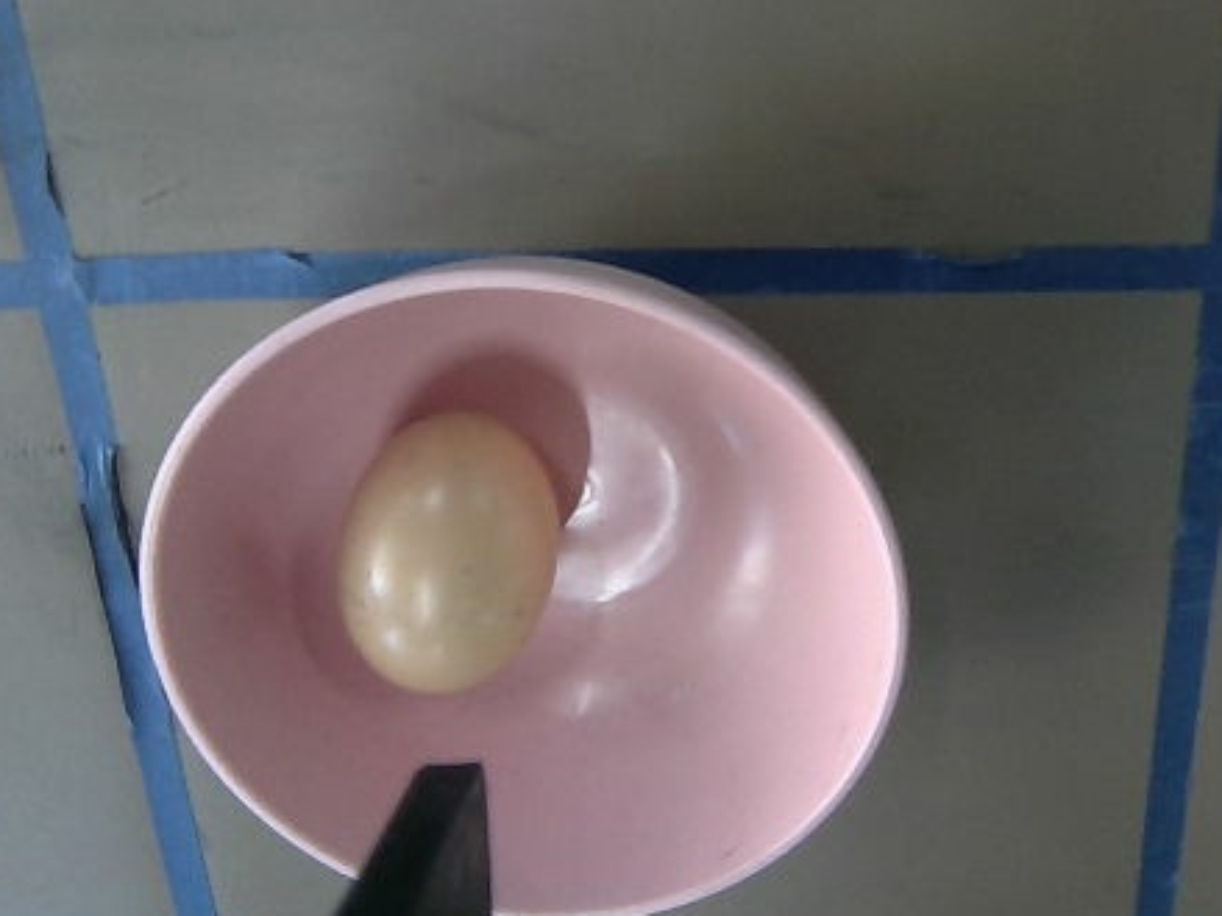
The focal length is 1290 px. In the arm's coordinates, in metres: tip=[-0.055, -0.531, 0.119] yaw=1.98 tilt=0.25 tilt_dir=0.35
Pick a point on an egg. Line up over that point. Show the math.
Egg: at (452, 522)
Going straight down, the gripper lands at: (847, 510)
Offset right in the image ≈ -0.075 m
Offset up in the image ≈ -0.010 m
Image right, in the arm's axes = (cos(yaw), sin(yaw)) = (cos(1.98), sin(1.98)) = (-0.398, 0.917)
Image up, in the arm's axes = (-sin(yaw), cos(yaw)) = (-0.917, -0.398)
Move = offset right · image right + offset up · image up = -0.075 · (-0.398, 0.917) + (-0.010) · (-0.917, -0.398) = (0.039, -0.065) m
Target = tip + move = (-0.055, -0.531) + (0.039, -0.065) = (-0.016, -0.596) m
Distance to move = √(0.039² + (-0.065)²) = 0.076 m
Lined up already (within 0.02 m)? 0.076 ≥ 0.02, so no
